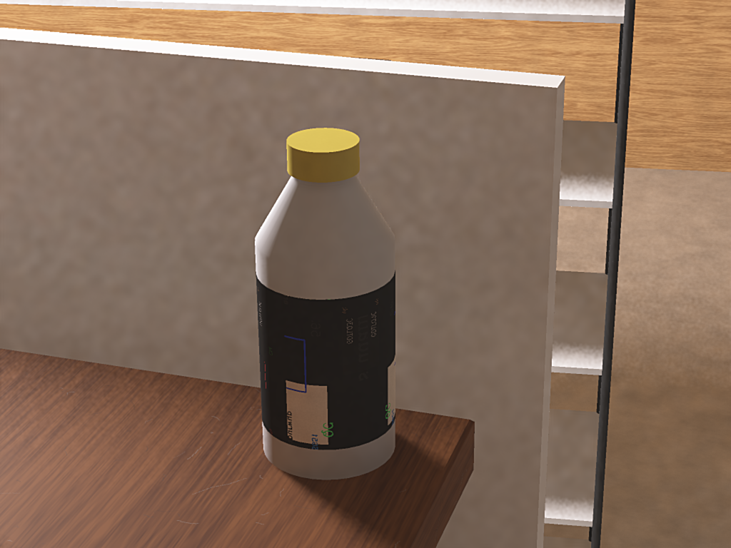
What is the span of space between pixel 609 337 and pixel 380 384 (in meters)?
0.982

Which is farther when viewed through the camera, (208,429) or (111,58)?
(111,58)

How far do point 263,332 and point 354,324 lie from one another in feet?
0.141

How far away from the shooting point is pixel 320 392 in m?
0.654

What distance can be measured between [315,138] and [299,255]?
50 millimetres

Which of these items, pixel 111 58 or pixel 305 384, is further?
pixel 111 58

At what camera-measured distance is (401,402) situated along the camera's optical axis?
86.5cm

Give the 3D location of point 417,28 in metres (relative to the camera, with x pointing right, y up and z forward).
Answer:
(0.109, 0.508, 3.216)

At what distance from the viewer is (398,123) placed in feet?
2.615

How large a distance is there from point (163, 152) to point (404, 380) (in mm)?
182

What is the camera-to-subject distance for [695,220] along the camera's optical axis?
3.008 meters

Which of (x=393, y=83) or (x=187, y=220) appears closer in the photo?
(x=393, y=83)

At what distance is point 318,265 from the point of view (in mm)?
630

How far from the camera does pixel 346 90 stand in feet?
2.621

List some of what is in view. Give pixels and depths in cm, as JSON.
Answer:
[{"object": "bottle", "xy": [326, 315], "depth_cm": 63.9}]

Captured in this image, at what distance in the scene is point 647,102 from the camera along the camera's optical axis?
10.522ft

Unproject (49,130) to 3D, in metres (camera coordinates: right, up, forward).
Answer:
(-0.176, 0.080, 0.865)

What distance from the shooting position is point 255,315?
87.2 cm
